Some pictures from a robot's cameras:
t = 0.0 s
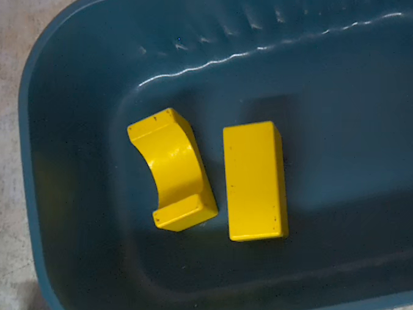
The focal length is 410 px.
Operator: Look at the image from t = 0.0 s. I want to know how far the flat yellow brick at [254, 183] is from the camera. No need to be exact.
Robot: 22cm.
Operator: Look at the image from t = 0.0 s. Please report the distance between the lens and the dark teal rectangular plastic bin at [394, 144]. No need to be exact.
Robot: 22cm.
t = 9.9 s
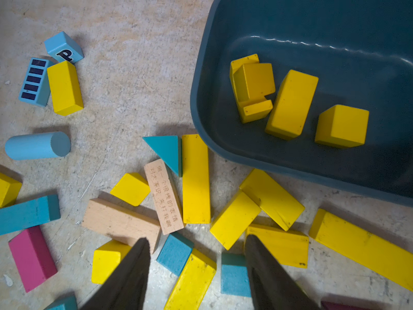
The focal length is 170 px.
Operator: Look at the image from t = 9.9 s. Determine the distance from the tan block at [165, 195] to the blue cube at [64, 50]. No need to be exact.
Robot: 21cm.
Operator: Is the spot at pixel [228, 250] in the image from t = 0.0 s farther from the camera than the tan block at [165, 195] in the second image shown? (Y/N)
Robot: Y.
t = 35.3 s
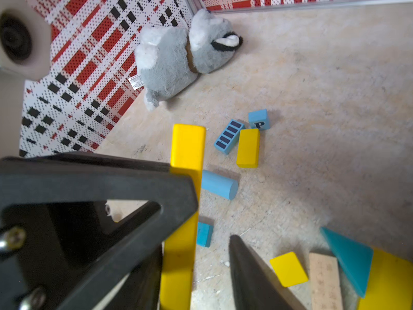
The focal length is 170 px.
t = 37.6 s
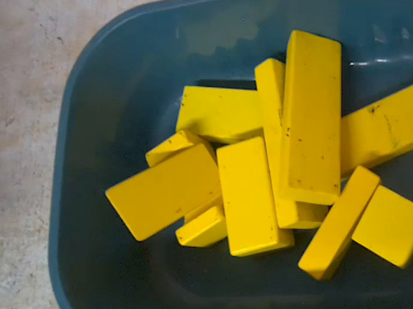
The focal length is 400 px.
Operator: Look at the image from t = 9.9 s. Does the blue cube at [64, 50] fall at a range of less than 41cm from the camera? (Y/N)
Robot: Y.
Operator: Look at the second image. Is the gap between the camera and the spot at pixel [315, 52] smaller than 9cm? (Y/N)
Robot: N.
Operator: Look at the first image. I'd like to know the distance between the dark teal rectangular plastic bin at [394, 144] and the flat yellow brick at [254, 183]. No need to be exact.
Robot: 9cm.
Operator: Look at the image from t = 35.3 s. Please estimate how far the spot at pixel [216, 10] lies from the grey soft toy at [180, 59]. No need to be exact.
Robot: 34cm.
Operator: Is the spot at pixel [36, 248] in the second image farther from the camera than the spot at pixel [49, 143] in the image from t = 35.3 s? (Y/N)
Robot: N.
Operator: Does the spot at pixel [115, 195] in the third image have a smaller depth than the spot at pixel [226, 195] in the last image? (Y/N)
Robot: Y.
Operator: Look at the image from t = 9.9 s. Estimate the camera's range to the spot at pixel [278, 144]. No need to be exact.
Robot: 20cm.
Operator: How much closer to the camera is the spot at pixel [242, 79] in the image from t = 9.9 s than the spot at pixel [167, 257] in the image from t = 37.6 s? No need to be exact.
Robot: 11cm.
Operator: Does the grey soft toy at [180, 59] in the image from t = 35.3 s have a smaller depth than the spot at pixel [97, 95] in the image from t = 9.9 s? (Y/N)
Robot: N.
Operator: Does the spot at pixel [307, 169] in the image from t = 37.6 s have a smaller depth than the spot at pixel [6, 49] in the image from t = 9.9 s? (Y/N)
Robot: Y.
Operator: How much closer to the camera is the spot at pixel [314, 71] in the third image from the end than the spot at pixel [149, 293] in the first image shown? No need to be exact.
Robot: 5cm.
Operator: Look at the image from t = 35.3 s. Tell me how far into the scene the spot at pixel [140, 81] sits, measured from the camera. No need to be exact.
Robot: 39cm.
